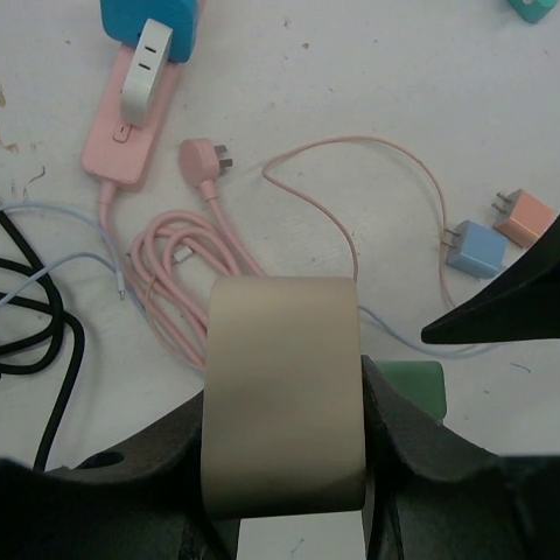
If my eyes are on the white plug and I'm where the camera is, should I glance left or right to spot the beige socket strip?
=> Right.
Suppose the white plug leans over sideways onto the beige socket strip. Which side of the white plug should be propped, right or left, camera's view?
=> Right.
If the camera faces along -z, as in OpenGL, which would have the smaller z coordinate, the white plug or the beige socket strip?
=> The white plug.
If a grayscale depth render shows close things white and distant things black, which would be blacker, the white plug or the beige socket strip?
=> The white plug.
